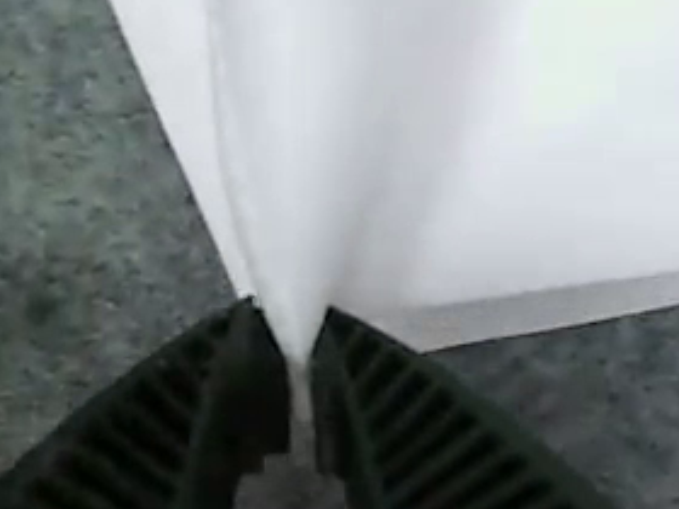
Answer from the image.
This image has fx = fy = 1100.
What is the depth value of point (277, 376)? Measure in centimetres.
In camera coordinates, point (277, 376) has a depth of 13 centimetres.
How far into the scene is point (314, 282), counting from the camera? Measure in centimetres.
Relative to the camera, point (314, 282) sits at a depth of 14 centimetres.
Please report the distance between the lens and point (180, 459). Measure in centimetres.
In camera coordinates, point (180, 459) has a depth of 11 centimetres.
Give the depth of point (170, 282) relative to the camera. Measure in centimetres.
Measured from the camera, point (170, 282) is 15 centimetres away.
Estimate how far from the lens point (202, 340) is. Measure in centimetres.
Point (202, 340) appears at a camera distance of 13 centimetres.
Depth reading at point (15, 233)? Measure in centimetres.
The camera depth at point (15, 233) is 14 centimetres.
Checking: how far is point (396, 279) from my camera right now? Measure in centimetres.
The depth of point (396, 279) is 14 centimetres.
